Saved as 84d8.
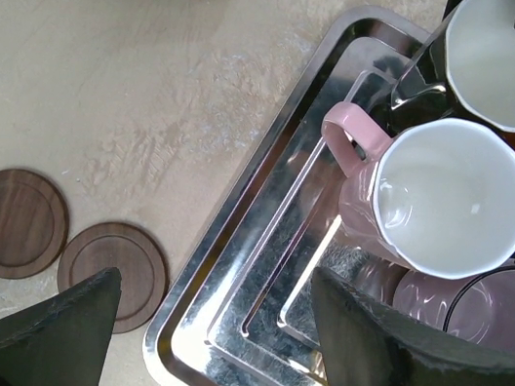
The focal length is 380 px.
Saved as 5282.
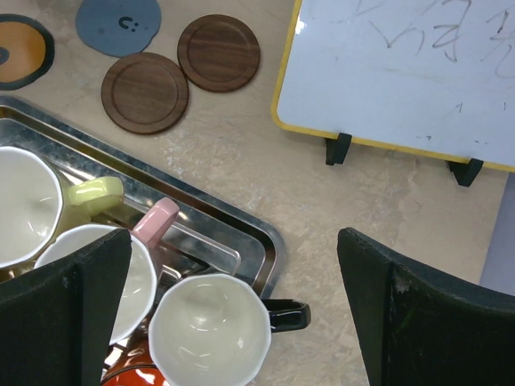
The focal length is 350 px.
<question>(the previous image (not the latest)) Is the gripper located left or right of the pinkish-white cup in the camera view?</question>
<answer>left</answer>
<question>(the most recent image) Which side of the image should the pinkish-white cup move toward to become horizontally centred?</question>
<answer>right</answer>
